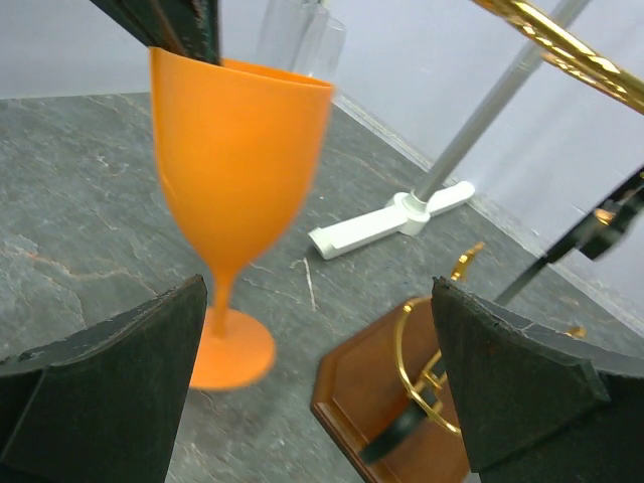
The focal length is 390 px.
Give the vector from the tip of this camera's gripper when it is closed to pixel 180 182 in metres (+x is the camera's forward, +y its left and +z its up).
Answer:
(0.023, 0.060, 0.043)

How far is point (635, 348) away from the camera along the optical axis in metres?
0.537

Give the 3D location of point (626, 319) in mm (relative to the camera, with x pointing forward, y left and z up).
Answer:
(574, -450, -113)

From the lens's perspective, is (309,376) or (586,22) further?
(586,22)

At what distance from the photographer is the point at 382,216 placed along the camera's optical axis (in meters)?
0.490

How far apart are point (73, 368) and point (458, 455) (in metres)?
0.312

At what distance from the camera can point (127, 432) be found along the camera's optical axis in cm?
8.8

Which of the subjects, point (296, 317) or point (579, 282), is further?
point (579, 282)

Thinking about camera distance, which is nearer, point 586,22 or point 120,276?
point 120,276

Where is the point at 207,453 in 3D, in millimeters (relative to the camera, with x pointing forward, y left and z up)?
(254, 74, -138)

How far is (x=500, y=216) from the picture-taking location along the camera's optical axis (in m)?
0.643

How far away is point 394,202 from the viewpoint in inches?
20.53

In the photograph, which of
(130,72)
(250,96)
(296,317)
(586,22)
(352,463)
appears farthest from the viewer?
(130,72)

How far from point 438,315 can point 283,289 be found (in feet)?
0.825

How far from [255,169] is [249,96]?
0.030 m

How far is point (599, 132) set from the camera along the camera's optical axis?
52.9 cm

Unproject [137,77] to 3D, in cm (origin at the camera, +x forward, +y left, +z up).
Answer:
(60.3, 28.6, 25.5)

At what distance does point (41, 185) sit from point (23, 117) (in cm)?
11.8

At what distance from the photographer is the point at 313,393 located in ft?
1.016

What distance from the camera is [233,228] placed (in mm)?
184

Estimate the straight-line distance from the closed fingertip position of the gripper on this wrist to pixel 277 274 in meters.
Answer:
0.244

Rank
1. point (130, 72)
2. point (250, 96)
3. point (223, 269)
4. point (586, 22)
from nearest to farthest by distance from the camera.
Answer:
1. point (250, 96)
2. point (223, 269)
3. point (586, 22)
4. point (130, 72)

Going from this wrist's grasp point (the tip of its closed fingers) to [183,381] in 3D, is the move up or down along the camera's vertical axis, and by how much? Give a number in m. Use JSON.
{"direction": "down", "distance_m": 0.027}

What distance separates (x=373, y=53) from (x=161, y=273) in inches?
22.61

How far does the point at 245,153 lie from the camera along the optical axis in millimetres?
162

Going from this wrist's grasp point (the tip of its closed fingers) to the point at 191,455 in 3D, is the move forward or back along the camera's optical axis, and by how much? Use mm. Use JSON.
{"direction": "forward", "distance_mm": 101}

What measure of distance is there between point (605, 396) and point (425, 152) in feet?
2.247
